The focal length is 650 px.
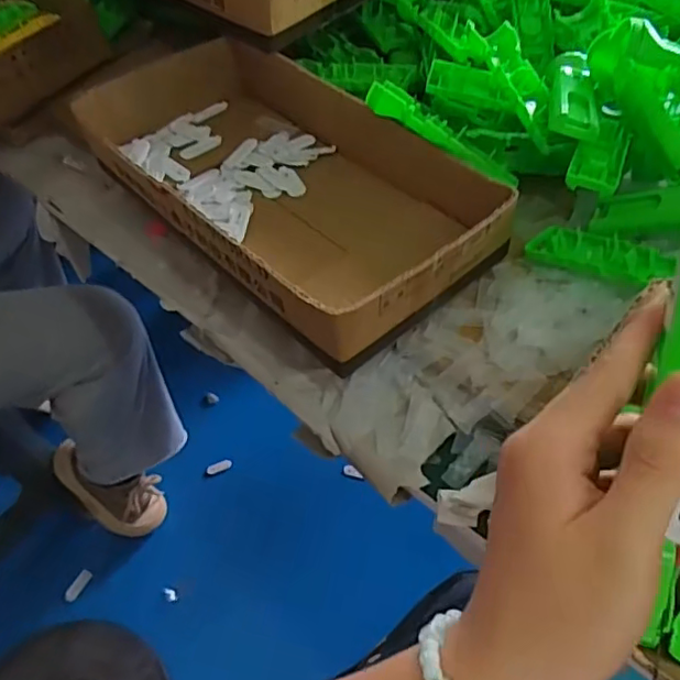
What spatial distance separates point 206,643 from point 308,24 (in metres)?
0.991

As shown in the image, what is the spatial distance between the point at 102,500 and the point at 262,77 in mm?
786

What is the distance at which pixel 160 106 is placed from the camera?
0.743 meters

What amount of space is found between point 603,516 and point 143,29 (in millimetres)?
906

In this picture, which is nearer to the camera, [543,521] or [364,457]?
[543,521]

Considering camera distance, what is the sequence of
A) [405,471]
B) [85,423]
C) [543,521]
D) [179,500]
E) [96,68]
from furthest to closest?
1. [179,500]
2. [85,423]
3. [96,68]
4. [405,471]
5. [543,521]

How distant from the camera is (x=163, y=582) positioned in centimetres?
119.2

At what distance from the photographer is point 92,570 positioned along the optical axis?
1.258 metres

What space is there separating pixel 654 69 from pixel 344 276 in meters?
0.323

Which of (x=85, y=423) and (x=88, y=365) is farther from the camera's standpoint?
(x=85, y=423)

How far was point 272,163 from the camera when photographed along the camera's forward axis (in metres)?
0.702

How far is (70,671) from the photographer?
1.105 meters

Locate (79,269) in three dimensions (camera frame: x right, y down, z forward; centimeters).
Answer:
(-32.1, -8.7, 80.1)

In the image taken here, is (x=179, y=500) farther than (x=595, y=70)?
Yes

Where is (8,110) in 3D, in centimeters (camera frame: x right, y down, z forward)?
(-39.2, -27.1, 76.8)

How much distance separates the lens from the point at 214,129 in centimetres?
75.1

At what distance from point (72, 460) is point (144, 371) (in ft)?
0.920

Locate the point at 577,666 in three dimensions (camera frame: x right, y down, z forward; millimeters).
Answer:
(75, 104, 207)

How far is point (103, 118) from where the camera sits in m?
0.704

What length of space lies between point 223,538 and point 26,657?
368 millimetres

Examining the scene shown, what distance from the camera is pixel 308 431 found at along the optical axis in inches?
21.56

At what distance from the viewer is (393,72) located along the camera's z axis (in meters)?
0.712

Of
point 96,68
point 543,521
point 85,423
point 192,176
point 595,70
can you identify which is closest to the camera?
point 543,521
